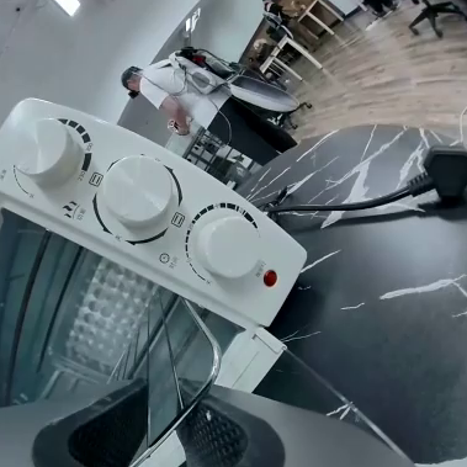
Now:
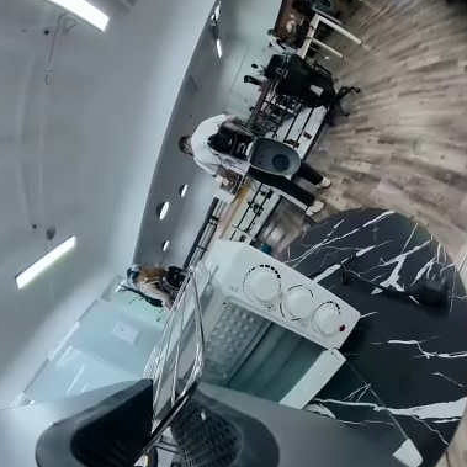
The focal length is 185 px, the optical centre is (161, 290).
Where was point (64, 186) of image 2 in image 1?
hidden
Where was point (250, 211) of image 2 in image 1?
hidden
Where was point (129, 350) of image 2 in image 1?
hidden
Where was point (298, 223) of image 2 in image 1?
hidden
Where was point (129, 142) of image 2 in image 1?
hidden
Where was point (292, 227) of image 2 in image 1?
hidden
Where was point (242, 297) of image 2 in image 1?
[11, 189]
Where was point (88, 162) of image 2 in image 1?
hidden
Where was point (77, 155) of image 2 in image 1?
hidden
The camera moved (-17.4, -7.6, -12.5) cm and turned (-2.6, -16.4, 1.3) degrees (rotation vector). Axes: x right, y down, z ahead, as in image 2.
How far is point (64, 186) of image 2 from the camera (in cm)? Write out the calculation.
Same point in image 1: hidden, so can't triangulate
Estimated depth ≈ 288.4 cm
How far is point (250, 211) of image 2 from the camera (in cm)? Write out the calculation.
Same point in image 1: hidden, so can't triangulate
Estimated depth ≈ 292.9 cm
